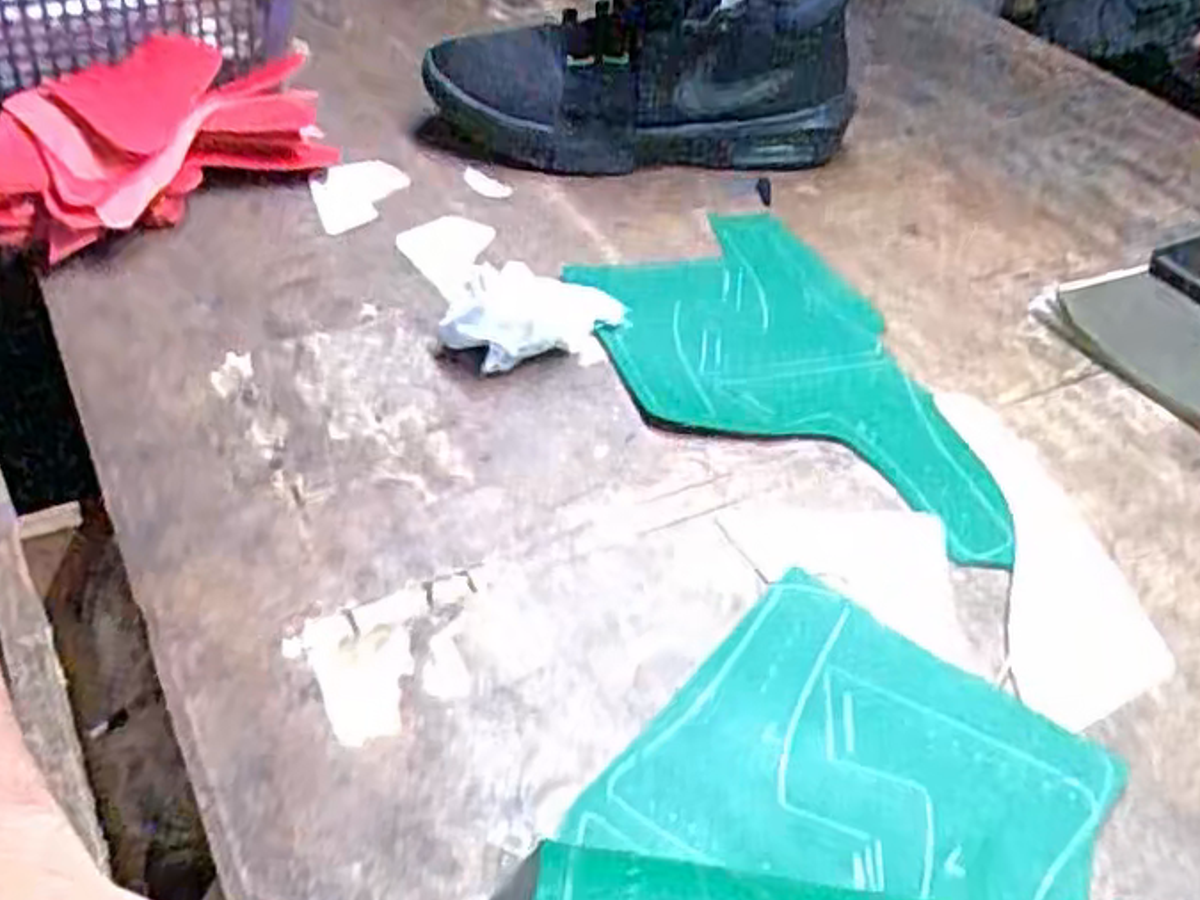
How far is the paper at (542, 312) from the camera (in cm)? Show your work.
Opposite edges: (440, 319), (624, 318)
Physical size ≈ 9.9 cm
Size in the image = sqrt((624 - 440)^2 + (319 - 318)^2) = 184 px
Focal length ≈ 1110 px
Depth = focal length * physical size / size in the image = 1110 * 9.9 / 184 = 59.7 cm
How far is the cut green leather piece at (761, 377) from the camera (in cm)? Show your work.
Opposite edges: (564, 268), (1011, 566)
Physical size ≈ 29.0 cm
Size in the image = sqrt((1011 - 564)^2 + (566 - 268)^2) = 537 px
Depth = focal length * physical size / size in the image = 1110 * 29.0 / 537 = 59.9 cm
